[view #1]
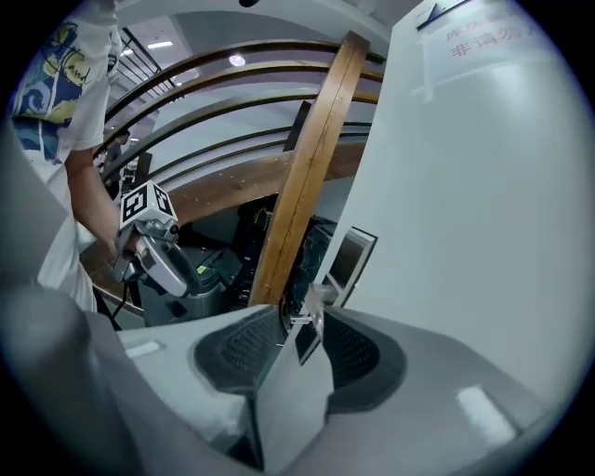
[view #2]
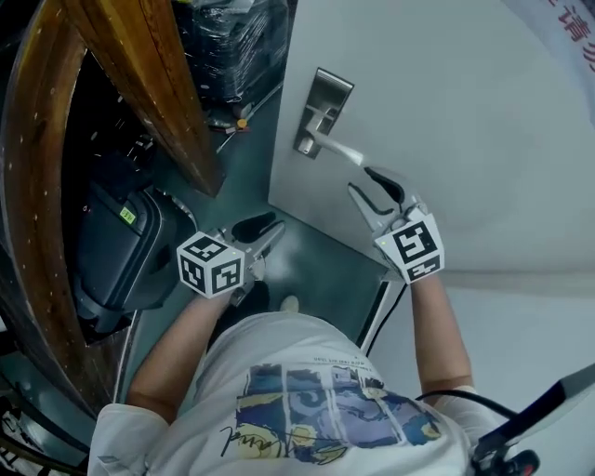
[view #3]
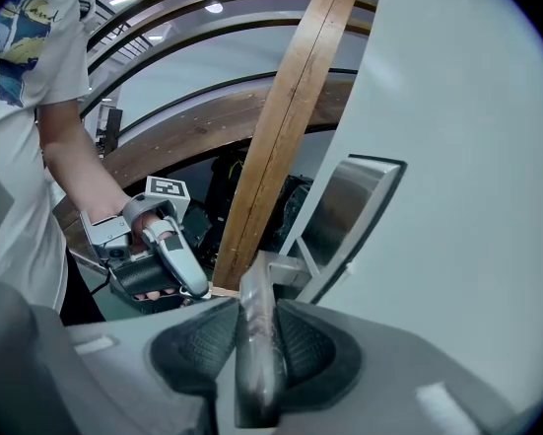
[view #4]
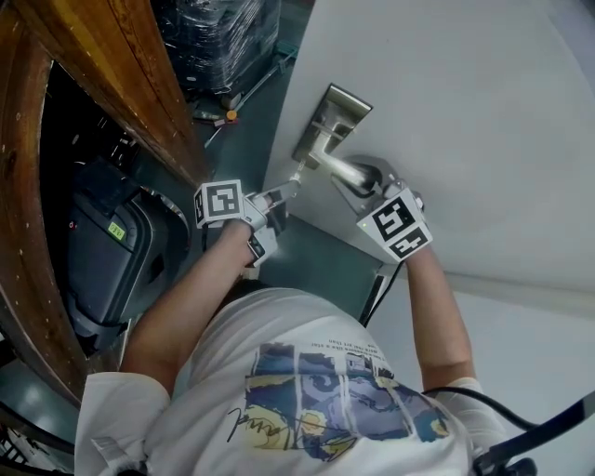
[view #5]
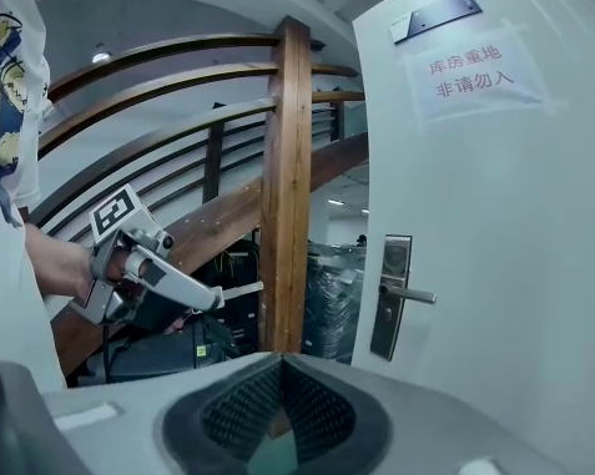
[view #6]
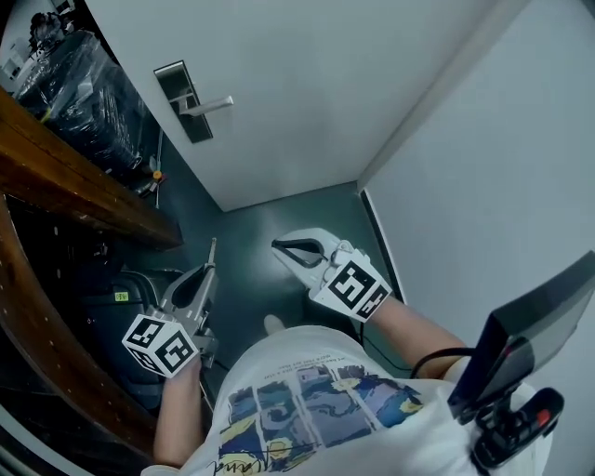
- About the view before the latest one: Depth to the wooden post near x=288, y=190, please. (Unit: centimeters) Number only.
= 70.1
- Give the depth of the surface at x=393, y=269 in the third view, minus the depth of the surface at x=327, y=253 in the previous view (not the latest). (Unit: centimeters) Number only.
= -108.9
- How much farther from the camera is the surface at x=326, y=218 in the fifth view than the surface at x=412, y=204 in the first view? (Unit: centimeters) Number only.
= 305.7
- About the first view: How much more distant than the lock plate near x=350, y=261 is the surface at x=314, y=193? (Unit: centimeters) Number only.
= 35.4
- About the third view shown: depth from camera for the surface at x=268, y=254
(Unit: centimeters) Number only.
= 14.1
